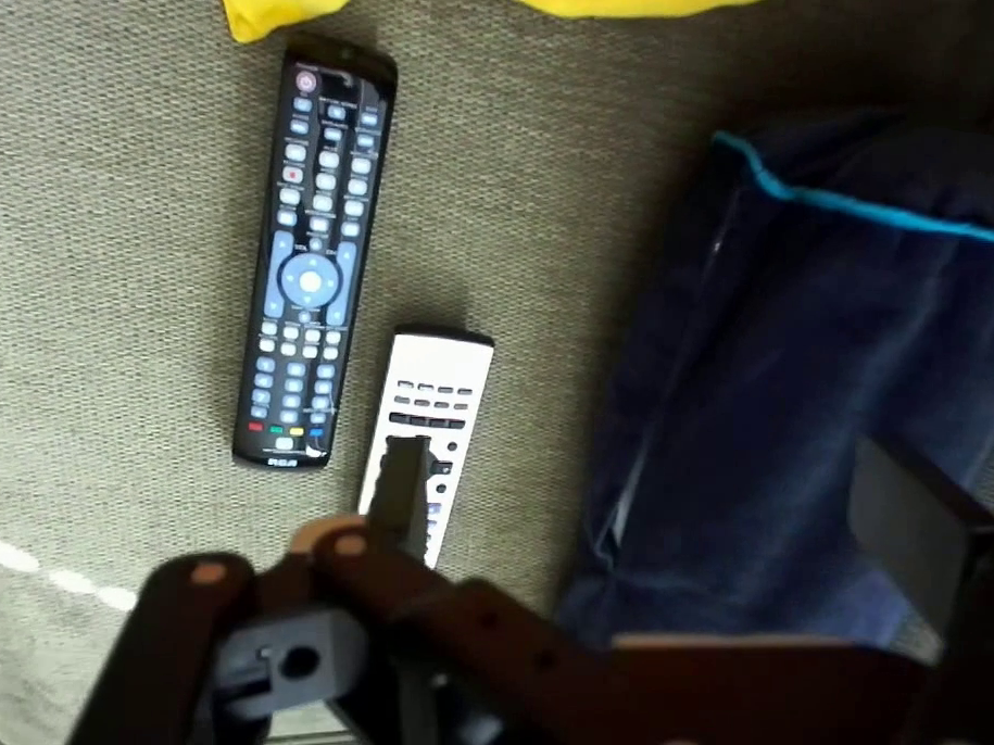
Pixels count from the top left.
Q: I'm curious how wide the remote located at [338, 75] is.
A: 4.6 cm
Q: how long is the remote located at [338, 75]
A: 20.4 cm
